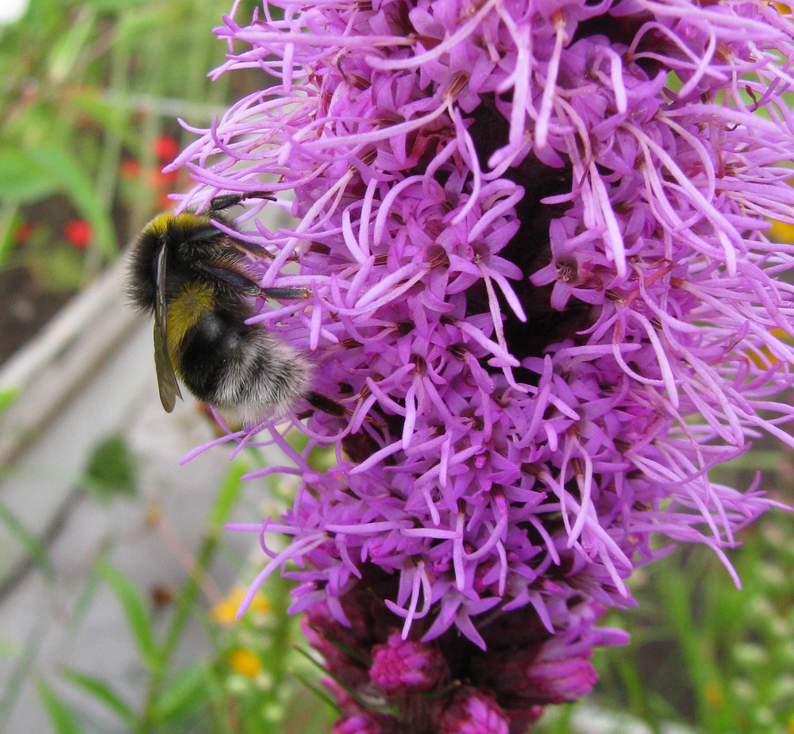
**Straight-line distance, the bumblebee @ column 212, row 316 to point column 403, row 248? [inches] Number only.**
0.8

**Straight-line distance, point column 190, row 269 to point column 629, row 314? [inches] Number only.**
1.4

**I'd like the distance from the camera to the bumblebee. [inches] Number only.**
3.6

